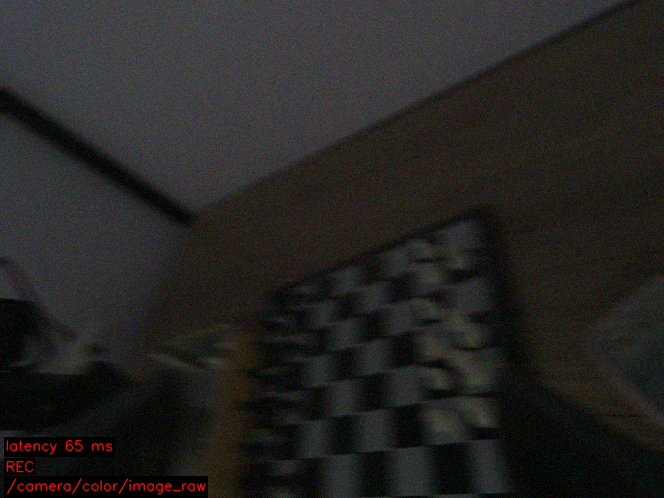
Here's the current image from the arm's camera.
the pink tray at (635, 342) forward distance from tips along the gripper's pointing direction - 14.0cm
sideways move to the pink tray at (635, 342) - Right 19.4cm
